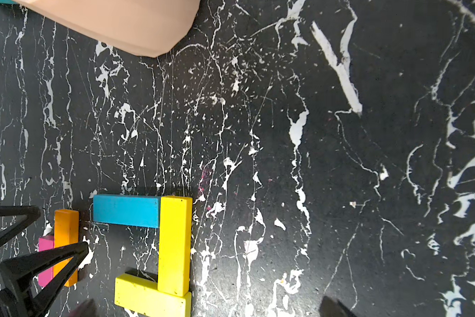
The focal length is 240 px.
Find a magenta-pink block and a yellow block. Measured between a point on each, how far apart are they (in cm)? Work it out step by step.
Magenta-pink block: pixel (43, 241), depth ~ 31.3 cm
Yellow block: pixel (140, 297), depth ~ 25.4 cm
Gap in the image plane ~ 15.1 cm
Depth gap = 31.3 - 25.4 = 5.9 cm
Distance = sqrt(gap in the image plane**2 + depth gap**2) = sqrt(15.1**2 + 5.9**2) = 16.2 cm
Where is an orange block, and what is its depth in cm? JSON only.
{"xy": [66, 217], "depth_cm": 29.6}
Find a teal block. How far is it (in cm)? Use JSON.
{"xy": [123, 210], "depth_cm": 26.1}
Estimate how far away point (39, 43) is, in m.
0.334
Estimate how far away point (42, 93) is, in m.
0.333
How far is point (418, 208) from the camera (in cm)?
17.6
